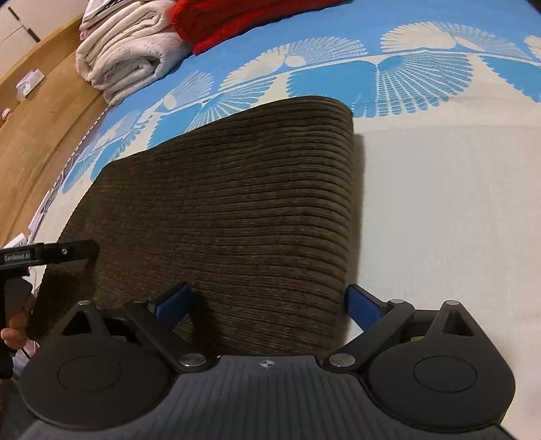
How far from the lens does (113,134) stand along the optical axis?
65.8cm

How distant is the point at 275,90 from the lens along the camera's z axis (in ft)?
1.090

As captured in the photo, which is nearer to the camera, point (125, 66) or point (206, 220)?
point (206, 220)

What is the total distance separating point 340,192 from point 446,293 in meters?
0.092

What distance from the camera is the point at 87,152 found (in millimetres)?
755

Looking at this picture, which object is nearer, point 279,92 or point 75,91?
point 279,92

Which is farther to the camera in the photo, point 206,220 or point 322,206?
point 206,220

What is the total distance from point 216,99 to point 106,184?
0.259 m

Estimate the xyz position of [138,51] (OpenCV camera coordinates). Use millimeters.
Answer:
(-481, -653, 670)

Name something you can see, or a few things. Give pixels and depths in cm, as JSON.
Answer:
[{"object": "folded pale blanket", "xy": [124, 54], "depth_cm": 68.4}]

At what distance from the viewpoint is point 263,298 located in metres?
0.125

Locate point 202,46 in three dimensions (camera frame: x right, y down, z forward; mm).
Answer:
(-230, -631, 690)

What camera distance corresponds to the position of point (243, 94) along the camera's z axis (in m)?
0.369

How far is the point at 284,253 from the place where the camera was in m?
0.130

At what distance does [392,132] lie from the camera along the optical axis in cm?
20.2

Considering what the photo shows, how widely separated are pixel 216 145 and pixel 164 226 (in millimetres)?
74

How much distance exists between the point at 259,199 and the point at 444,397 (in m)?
0.135

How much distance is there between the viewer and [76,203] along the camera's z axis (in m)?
0.517
